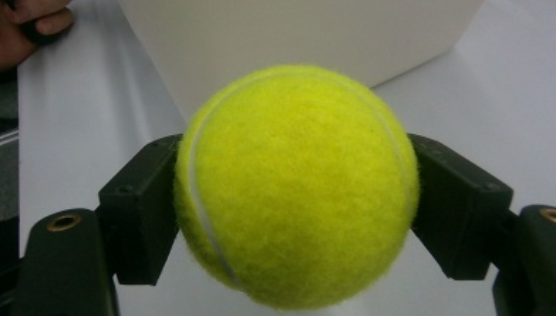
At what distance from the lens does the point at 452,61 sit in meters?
0.273

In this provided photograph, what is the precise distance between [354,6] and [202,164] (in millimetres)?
133

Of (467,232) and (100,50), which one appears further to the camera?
(100,50)

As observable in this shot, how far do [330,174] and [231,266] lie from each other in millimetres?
33

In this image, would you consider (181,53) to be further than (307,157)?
Yes

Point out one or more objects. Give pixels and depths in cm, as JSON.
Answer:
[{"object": "ball", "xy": [295, 185], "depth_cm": 7.2}]

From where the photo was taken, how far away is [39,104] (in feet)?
0.893

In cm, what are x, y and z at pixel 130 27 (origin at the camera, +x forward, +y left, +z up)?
(32.3, 15.7, 13.8)

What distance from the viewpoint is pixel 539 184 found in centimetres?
21.0

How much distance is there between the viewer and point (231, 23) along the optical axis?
0.138m

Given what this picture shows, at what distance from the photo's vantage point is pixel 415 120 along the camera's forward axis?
9.55 inches

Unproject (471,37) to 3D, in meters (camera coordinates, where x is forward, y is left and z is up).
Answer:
(0.289, -0.178, 0.111)

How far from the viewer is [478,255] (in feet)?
0.249

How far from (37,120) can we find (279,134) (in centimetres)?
28.4

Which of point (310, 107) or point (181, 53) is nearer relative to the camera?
point (310, 107)

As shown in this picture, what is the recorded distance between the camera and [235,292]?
0.183m

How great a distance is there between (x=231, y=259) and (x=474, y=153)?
21.5 cm

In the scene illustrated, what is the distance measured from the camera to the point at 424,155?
0.292 feet
